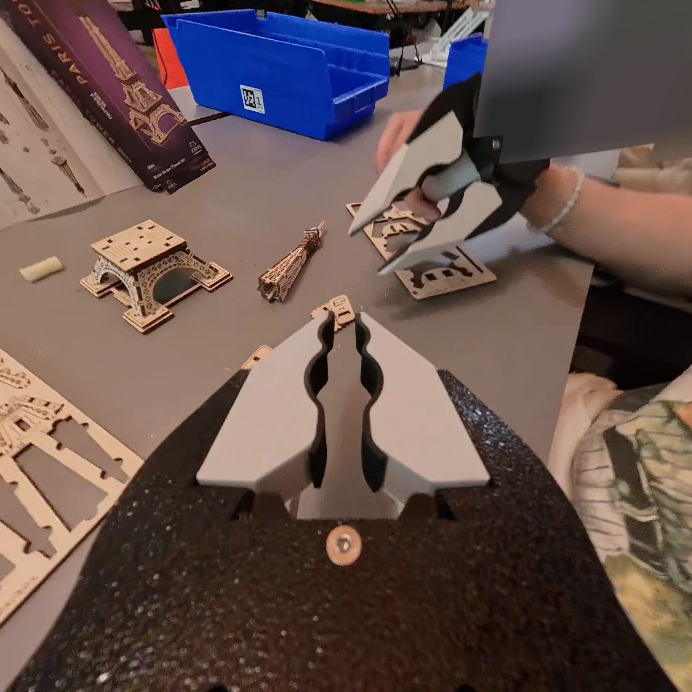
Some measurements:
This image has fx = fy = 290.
Q1. Work out how far the spot at pixel (118, 123) is from the camera's viewpoint. No need to be exact.
A1. 29 centimeters

Q2. Need the closer of the cut-out wooden sheet at pixel (449, 277) and the spot at pixel (152, 423) to the camera.
A2. the spot at pixel (152, 423)

Q3. what depth is the grey table at pixel (112, 355) at
No need to be exact.
A3. 20 centimeters

Q4. Need depth of the spot at pixel (234, 311) from the camera. No need to be exact.
A4. 23 centimeters

Q5. From this vantage point, how far off is the spot at pixel (227, 226)? No need to be exact.
A5. 30 centimeters

